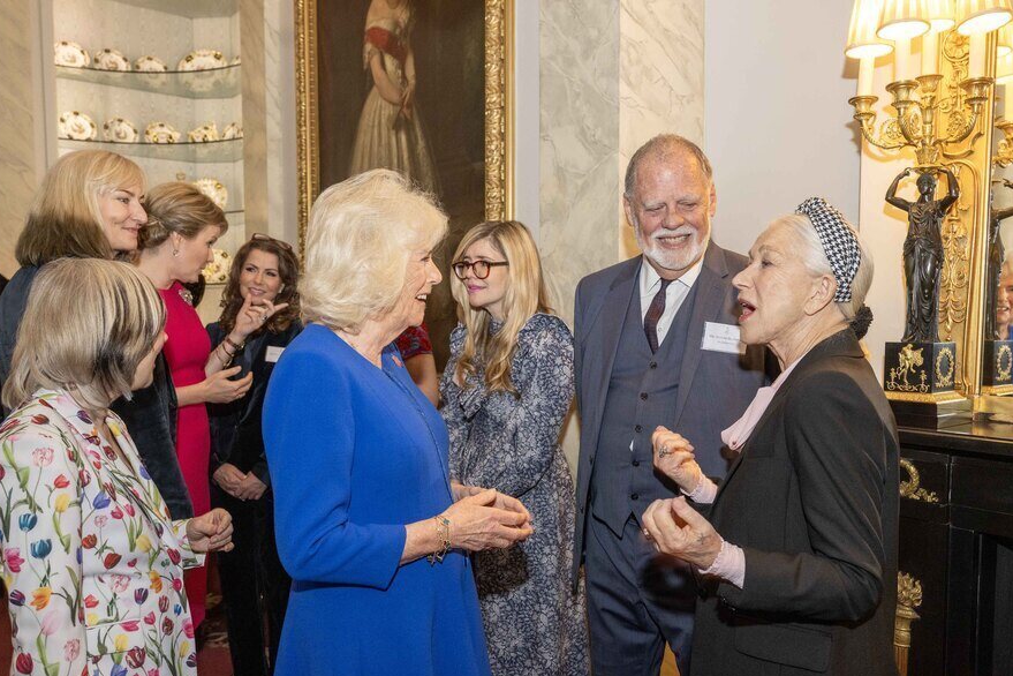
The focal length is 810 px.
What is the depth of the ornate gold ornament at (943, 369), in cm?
293.8
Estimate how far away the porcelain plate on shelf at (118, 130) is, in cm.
689.1
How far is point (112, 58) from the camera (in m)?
6.88
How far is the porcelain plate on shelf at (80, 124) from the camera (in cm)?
670.3
